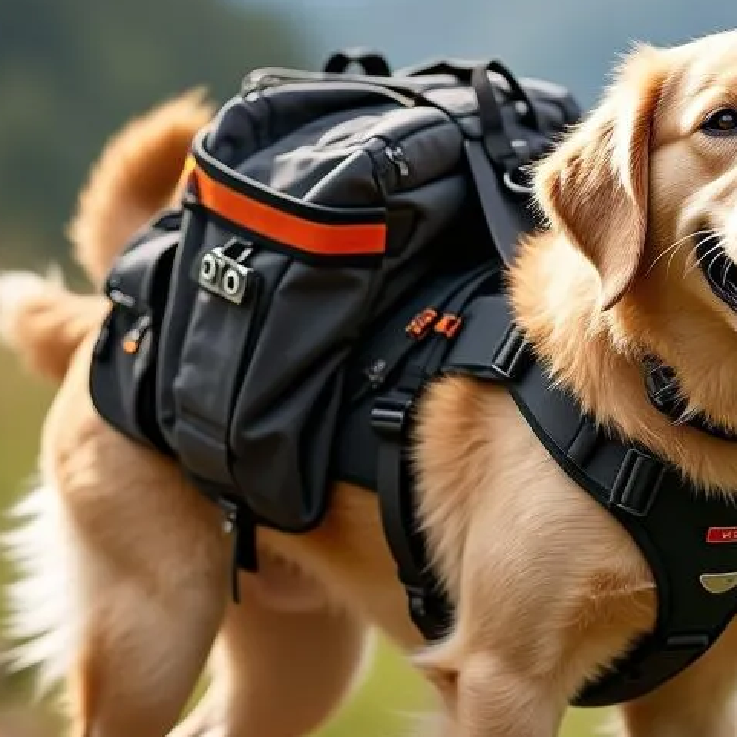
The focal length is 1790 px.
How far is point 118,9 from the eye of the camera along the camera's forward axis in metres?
51.5

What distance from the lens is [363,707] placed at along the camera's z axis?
694 centimetres

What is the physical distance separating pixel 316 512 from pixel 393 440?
27 centimetres

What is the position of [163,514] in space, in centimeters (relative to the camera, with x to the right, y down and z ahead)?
(-47, 33, 415)

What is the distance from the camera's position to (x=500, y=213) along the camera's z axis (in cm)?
387

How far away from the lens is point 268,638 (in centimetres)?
461

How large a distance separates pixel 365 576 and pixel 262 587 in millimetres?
505

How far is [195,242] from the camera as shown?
4035 millimetres

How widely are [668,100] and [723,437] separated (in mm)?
666

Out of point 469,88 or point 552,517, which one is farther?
point 469,88

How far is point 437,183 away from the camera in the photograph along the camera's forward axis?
12.7 feet

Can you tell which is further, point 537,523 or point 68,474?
point 68,474

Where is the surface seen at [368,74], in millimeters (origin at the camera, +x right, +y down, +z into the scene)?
(2, -746, 4568)

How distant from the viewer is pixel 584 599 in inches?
131

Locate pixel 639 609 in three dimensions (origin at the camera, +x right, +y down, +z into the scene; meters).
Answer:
(0.52, 0.46, 3.36)

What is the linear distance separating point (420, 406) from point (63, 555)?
45.2 inches

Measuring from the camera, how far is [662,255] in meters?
3.34

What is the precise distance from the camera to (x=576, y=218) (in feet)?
11.2

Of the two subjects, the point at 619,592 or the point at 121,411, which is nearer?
the point at 619,592

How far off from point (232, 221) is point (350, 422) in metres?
0.52

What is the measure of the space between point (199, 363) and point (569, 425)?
0.89 meters
